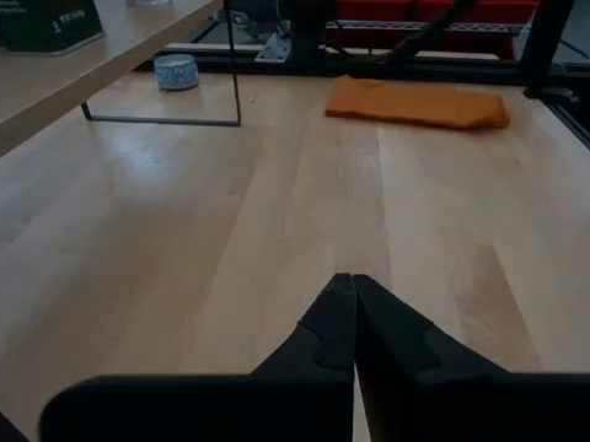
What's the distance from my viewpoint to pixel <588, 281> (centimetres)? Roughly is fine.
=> 28cm
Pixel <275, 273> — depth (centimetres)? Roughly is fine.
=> 29cm
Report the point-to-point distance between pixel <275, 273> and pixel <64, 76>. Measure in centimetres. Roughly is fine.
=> 17cm
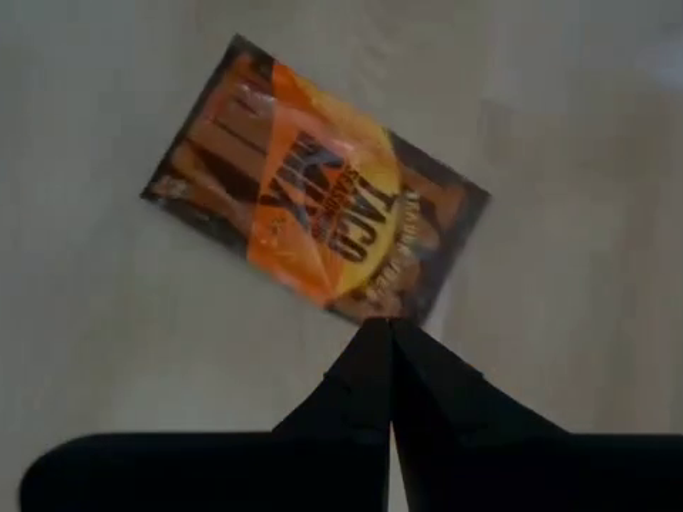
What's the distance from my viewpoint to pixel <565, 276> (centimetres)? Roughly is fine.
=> 22cm
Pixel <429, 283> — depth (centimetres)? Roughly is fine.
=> 20cm
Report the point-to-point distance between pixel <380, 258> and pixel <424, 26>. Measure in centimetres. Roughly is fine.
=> 10cm
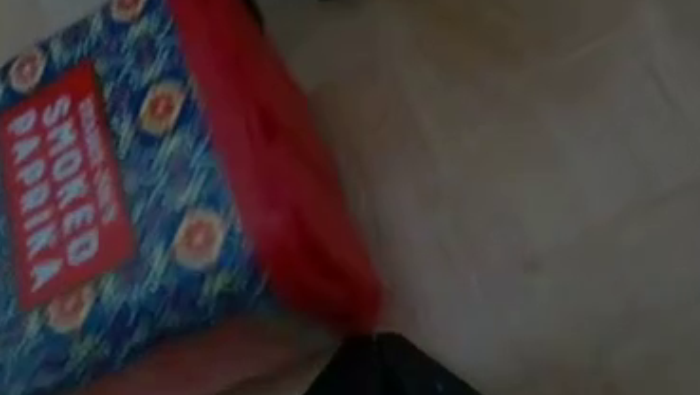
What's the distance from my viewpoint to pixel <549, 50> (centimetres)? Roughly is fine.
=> 13cm
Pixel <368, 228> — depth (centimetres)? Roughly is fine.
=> 13cm
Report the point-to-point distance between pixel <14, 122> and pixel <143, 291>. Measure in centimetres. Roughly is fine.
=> 4cm
